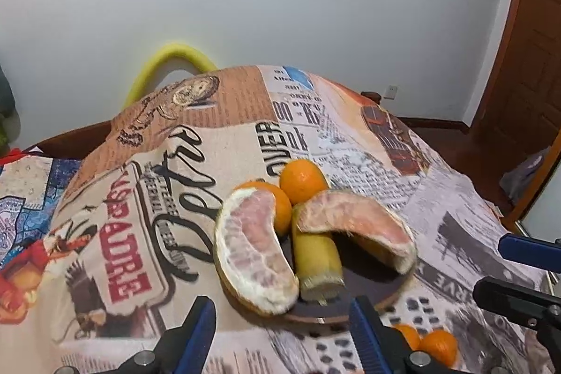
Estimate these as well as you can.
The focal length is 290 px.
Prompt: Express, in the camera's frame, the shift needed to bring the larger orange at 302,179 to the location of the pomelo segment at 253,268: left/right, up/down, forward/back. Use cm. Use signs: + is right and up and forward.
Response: -4.1, -7.9, -8.9

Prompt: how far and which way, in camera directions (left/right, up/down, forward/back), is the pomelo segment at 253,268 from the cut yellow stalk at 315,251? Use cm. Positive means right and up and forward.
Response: -4.7, -1.0, -2.3

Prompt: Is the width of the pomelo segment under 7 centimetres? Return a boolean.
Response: True

